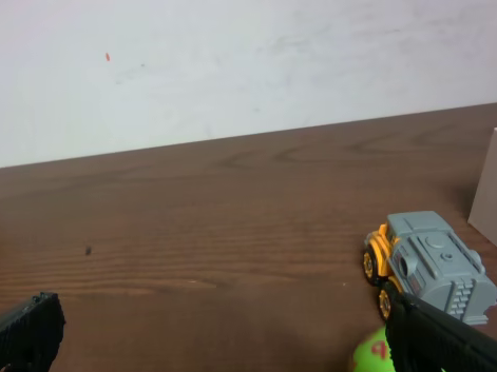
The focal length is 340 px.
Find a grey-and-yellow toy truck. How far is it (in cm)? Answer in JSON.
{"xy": [421, 262], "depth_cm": 22.7}
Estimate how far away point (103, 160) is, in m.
0.609
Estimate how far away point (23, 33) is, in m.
0.516
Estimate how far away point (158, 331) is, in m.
0.289
